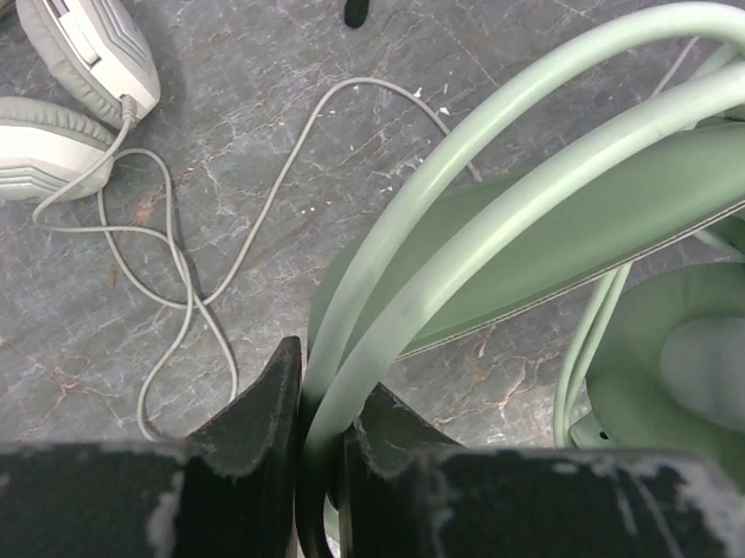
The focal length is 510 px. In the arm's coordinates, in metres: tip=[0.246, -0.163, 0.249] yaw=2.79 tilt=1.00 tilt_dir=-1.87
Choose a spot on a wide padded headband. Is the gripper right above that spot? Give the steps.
Wide padded headband: at (644, 190)
Spot straight below the gripper: (318, 349)
Error right in the image ≈ 0.072 m
Error up in the image ≈ 0.032 m
Image right, in the arm's axes = (cos(yaw), sin(yaw)) = (cos(2.79), sin(2.79)) = (-0.939, 0.344)
Image up, in the arm's axes = (-sin(yaw), cos(yaw)) = (-0.344, -0.939)
Move = error right × image right + error up × image up = 0.072 × (-0.939, 0.344) + 0.032 × (-0.344, -0.939) = (-0.079, -0.005) m
New position = tip + move = (0.246, -0.163) + (-0.079, -0.005) = (0.167, -0.168) m
Length of the move = √((-0.079)² + (-0.005)²) = 0.079 m
Lined up (within 0.02 m)? 0.079 ≥ 0.02, so no
